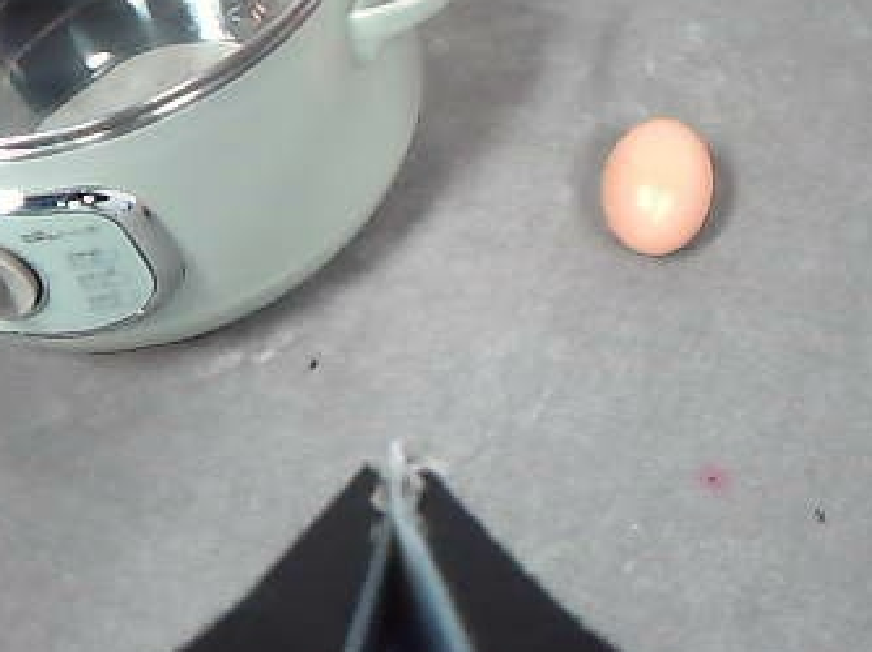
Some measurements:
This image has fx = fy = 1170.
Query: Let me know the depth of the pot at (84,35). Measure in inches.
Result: 21.1 inches
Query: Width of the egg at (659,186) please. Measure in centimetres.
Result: 4.4 centimetres
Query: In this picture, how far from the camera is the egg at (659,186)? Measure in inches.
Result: 17.7 inches
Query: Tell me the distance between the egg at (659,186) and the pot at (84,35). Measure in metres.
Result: 0.268 metres
